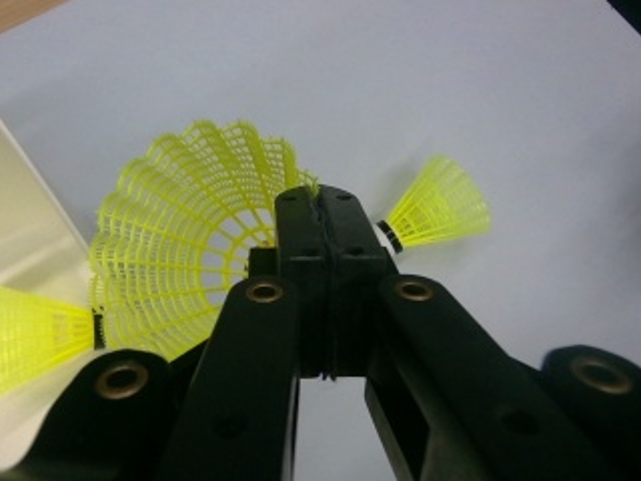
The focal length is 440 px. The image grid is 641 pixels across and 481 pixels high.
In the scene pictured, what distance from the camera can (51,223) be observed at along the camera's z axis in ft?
0.87

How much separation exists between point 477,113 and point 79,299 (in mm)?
339

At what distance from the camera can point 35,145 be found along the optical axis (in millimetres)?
283

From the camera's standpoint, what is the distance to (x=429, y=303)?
0.08 m

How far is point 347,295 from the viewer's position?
0.291 ft

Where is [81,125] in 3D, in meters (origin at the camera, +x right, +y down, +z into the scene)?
(-0.170, -0.082, 0.293)

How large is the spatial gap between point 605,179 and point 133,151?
0.39 m

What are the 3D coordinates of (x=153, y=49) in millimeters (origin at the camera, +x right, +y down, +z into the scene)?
(-127, -146, 319)

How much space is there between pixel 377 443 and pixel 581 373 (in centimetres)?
25.7

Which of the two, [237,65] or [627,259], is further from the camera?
[627,259]

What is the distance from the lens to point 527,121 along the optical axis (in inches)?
15.23

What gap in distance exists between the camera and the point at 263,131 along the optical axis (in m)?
0.33

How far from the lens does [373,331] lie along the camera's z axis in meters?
0.09

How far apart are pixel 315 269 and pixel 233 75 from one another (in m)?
0.28

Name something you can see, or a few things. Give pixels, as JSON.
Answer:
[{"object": "yellow shuttlecock", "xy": [185, 235]}]

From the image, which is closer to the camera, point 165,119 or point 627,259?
point 165,119

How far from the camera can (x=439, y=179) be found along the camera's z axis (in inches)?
11.61

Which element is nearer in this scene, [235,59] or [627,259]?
[235,59]
